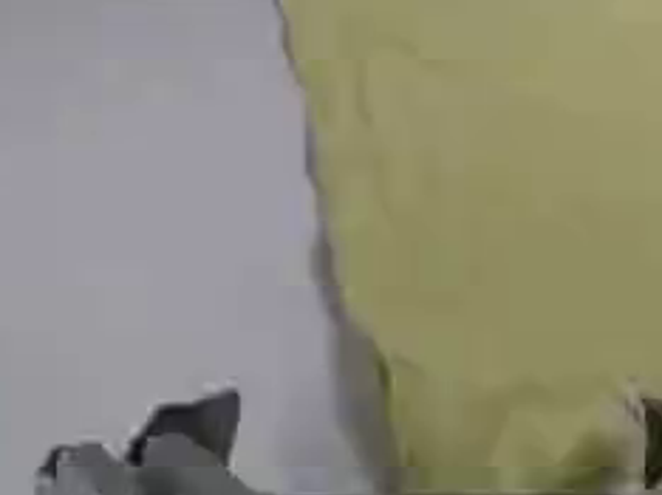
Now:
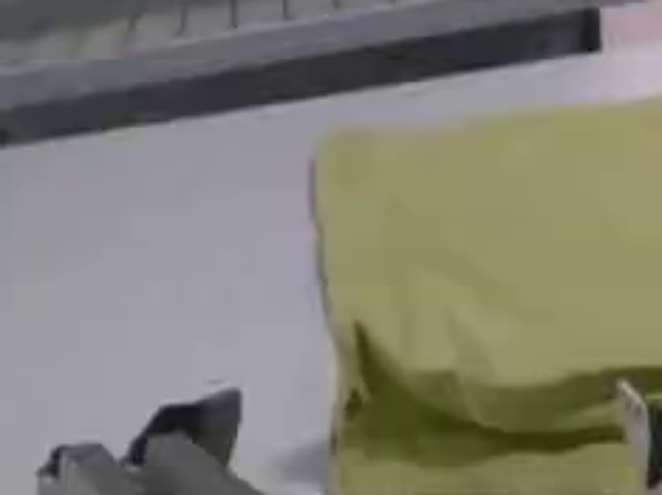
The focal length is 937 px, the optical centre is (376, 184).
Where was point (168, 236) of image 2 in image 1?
[145, 15]
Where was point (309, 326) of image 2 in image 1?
[256, 77]
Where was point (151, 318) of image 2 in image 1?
[130, 64]
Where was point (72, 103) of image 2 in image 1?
out of view
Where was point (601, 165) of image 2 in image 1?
out of view
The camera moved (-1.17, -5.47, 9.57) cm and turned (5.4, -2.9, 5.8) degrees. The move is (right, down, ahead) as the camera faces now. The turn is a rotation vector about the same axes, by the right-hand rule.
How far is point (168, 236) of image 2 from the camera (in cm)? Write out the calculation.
Same point in image 1: (145, 15)
Lens distortion: small
With the camera's turn undone = (145, 15) rotated by (-5.4, 2.9, -5.8) degrees = (186, 127)
Shift in y = 127 - 236 = -109 px
Pixels from centre = 127 - 184 = -57 px
Depth = (focal length * move down - pixels from centre * move ahead) / shift = (937 * (-5.47) - (-57) * 9.57) / (-109) = (-5125.39 - (-545.49)) / (-109) = -4579.9 / (-109) = 42.0 cm
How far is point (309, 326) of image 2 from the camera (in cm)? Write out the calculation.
Same point in image 1: (256, 77)
Lens distortion: small
With the camera's turn undone = (256, 77) rotated by (-5.4, 2.9, -5.8) degrees = (299, 176)
Shift in y = 176 - 326 = -150 px
Pixels from centre = 176 - 184 = -8 px
Depth = (focal length * move down - pixels from centre * move ahead) / shift = (937 * (-5.47) - (-8) * 9.57) / (-150) = (-5125.39 - (-76.56)) / (-150) = -5048.83 / (-150) = 33.7 cm
